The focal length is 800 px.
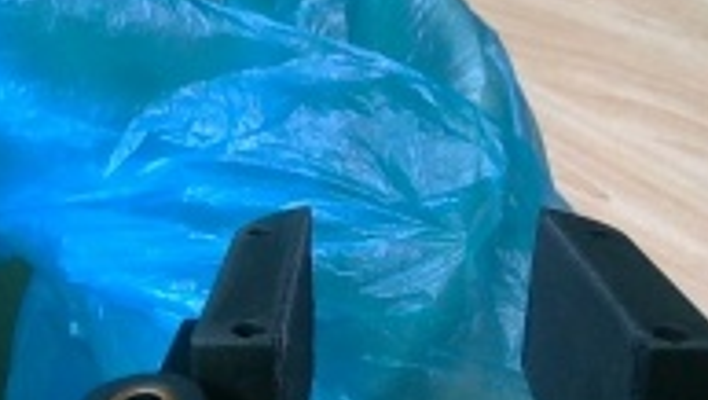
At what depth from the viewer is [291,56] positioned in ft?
0.57

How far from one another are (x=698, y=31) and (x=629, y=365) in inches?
17.25

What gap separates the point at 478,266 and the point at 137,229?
6.5 centimetres

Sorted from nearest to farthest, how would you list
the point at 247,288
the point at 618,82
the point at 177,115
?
1. the point at 247,288
2. the point at 177,115
3. the point at 618,82

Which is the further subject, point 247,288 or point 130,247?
point 130,247

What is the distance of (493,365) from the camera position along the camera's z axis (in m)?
0.15

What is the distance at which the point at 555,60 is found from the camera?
47.1 centimetres

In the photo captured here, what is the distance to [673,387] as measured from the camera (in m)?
0.07

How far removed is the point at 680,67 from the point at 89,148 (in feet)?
1.21

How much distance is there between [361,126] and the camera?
0.17 metres

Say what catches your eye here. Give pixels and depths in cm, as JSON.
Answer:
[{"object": "bag", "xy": [119, 78], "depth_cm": 16.8}]

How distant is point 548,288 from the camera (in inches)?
3.89

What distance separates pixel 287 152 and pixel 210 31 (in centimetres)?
3.3

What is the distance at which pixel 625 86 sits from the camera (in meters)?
0.44

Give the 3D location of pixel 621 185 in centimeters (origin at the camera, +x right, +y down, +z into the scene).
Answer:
(13.1, -0.7, 39.3)

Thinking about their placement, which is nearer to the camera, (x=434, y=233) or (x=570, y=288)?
(x=570, y=288)

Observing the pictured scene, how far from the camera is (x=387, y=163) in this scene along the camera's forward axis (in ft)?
0.53

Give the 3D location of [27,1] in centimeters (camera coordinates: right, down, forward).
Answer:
(-6.7, -4.0, 16.4)
